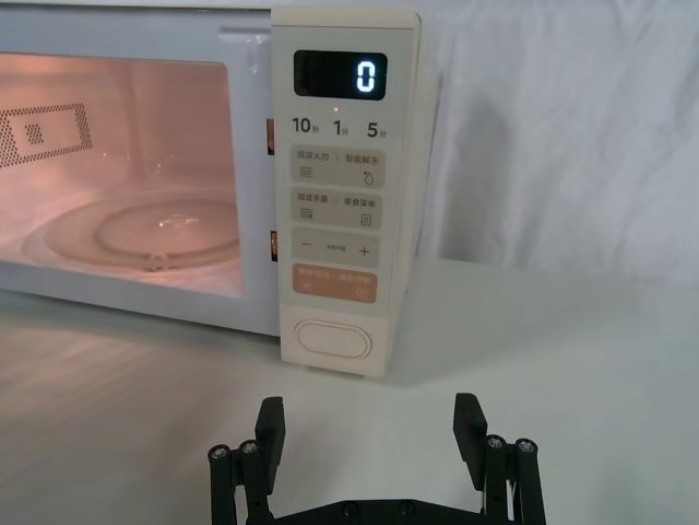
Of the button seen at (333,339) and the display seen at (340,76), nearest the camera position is the display.
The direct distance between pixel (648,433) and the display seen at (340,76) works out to 31.9 cm.
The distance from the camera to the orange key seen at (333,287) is 29.5 cm.
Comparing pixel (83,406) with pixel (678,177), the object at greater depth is pixel (678,177).
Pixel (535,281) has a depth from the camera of 50.1 cm.
